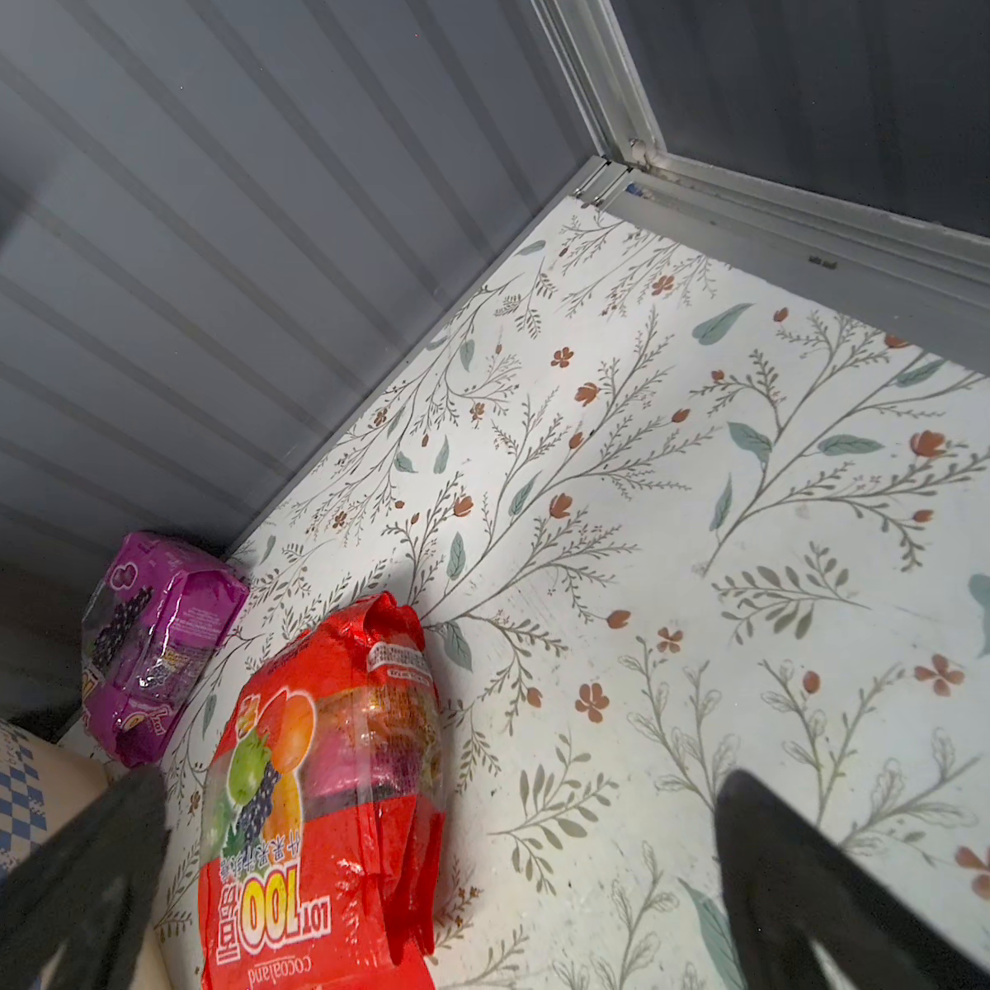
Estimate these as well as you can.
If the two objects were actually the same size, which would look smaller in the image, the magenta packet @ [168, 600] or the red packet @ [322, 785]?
The magenta packet.
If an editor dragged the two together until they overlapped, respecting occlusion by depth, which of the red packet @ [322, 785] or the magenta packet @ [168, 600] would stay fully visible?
The red packet.
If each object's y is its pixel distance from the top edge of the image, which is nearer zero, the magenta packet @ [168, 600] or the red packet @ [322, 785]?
The magenta packet.
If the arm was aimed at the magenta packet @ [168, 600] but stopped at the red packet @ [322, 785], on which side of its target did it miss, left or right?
Right.
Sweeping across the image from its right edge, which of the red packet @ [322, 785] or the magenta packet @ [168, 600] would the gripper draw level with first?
The red packet.
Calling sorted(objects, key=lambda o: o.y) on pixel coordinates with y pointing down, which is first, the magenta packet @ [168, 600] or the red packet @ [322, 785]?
The magenta packet.
